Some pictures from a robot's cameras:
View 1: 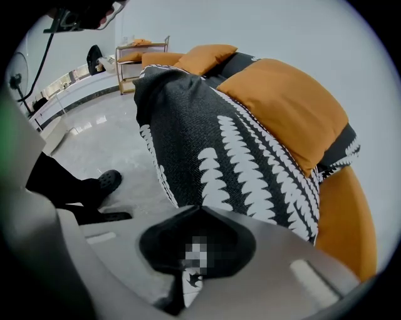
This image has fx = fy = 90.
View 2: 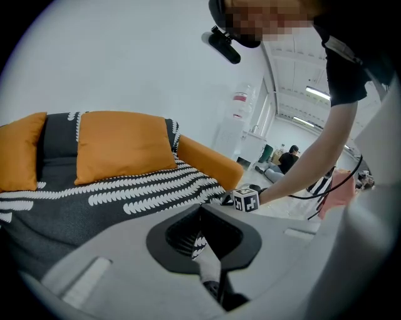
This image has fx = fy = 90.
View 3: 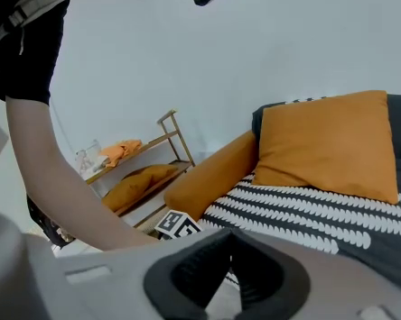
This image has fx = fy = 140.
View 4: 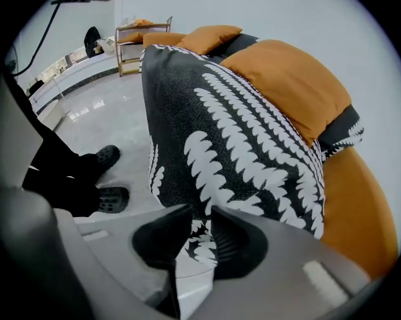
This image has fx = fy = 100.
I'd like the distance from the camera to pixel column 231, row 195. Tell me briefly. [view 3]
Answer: Close to 0.534 m.
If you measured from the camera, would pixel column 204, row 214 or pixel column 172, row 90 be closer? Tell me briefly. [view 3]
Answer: pixel column 204, row 214
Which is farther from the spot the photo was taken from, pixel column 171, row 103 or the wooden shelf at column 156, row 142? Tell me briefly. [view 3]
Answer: Pixel column 171, row 103, I'd say.
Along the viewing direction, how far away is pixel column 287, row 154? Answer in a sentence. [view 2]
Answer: Its depth is about 1.802 m.
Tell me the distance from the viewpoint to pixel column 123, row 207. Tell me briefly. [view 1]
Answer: 0.381 m or so.
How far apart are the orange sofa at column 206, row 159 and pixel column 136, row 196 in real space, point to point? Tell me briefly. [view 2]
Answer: Just about 0.435 m.
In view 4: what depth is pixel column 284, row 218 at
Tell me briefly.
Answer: Close to 0.095 m.
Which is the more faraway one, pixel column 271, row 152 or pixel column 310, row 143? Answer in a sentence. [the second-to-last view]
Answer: The farther one is pixel column 271, row 152.
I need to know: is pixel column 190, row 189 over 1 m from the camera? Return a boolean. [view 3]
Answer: false
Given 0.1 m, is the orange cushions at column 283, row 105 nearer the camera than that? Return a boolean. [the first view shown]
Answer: false
